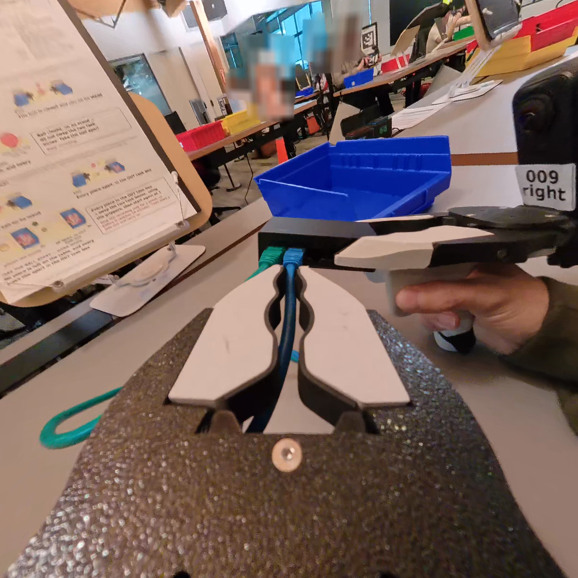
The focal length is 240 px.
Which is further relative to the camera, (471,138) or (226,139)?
(226,139)

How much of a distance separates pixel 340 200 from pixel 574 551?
1.091ft

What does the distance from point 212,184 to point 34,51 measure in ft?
6.347

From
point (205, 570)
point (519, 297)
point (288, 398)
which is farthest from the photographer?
point (288, 398)

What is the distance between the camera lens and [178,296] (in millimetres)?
436

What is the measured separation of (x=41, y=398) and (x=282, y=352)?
42.0cm

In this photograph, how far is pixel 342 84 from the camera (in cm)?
304.1

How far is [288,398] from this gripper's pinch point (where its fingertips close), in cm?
15.1

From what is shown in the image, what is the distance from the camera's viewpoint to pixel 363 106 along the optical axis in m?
2.957

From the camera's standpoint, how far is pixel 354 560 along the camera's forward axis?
3.7 cm

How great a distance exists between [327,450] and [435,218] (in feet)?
0.679

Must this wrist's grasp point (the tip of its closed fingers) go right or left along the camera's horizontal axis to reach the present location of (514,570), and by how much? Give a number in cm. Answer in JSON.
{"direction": "right", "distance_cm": 3.4}

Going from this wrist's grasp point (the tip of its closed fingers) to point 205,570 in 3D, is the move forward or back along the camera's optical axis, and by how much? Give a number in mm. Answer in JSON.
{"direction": "back", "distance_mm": 107}

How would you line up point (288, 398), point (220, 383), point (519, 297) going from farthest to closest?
1. point (288, 398)
2. point (519, 297)
3. point (220, 383)

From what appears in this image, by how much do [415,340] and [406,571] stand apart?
236 mm

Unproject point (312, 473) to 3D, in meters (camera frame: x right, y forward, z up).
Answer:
(0.004, 0.046, -0.035)

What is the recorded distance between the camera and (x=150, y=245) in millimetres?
396

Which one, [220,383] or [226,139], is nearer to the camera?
[220,383]

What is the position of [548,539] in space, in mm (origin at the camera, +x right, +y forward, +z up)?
(143, 134, -139)

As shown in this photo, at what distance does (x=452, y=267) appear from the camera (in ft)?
0.521

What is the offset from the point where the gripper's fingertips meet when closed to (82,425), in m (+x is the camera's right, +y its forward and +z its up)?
(-0.238, 0.136, -0.168)

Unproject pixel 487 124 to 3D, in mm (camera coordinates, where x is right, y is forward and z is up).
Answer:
(502, 614, 416)

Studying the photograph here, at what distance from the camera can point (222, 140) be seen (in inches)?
63.36

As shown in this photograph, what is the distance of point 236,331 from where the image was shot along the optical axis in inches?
3.31

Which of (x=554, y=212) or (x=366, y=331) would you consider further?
(x=554, y=212)

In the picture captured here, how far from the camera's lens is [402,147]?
430 mm

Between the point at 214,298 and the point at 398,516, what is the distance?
387 mm
